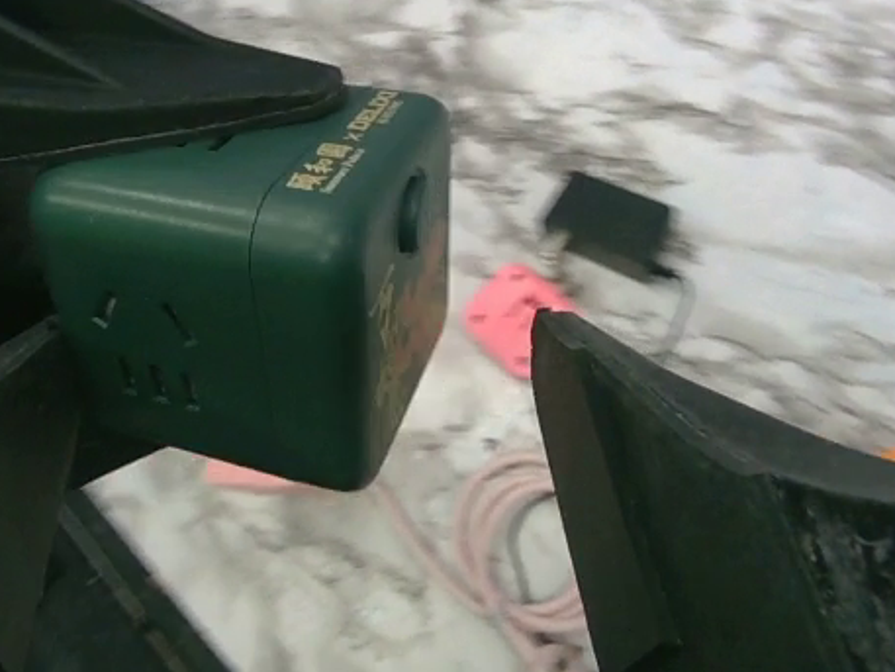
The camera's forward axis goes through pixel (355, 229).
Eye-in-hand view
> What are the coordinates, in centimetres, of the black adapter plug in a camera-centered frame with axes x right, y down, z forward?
(16.0, 0.0, 47.1)
